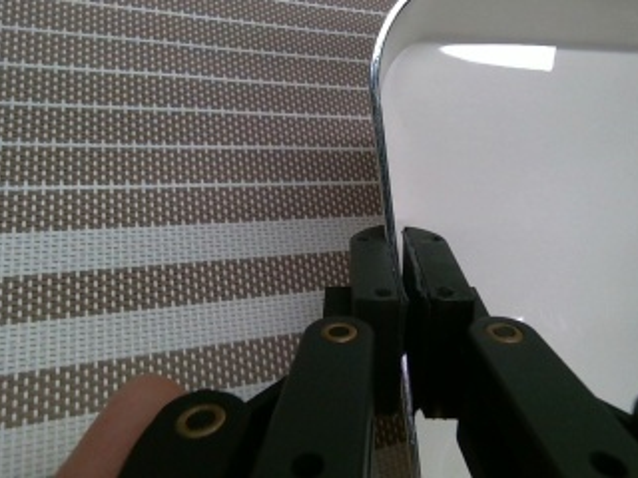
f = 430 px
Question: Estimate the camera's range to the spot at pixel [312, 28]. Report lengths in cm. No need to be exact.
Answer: Somewhere near 17 centimetres.

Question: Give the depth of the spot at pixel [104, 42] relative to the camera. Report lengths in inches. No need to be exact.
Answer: I'd say 6 inches.

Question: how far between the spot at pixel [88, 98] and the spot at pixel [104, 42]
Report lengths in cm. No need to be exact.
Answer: roughly 2 centimetres

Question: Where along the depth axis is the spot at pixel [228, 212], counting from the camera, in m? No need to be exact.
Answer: It's about 0.13 metres away.

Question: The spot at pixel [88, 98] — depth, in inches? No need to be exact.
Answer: Around 5 inches.

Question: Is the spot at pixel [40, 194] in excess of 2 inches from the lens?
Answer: Yes.

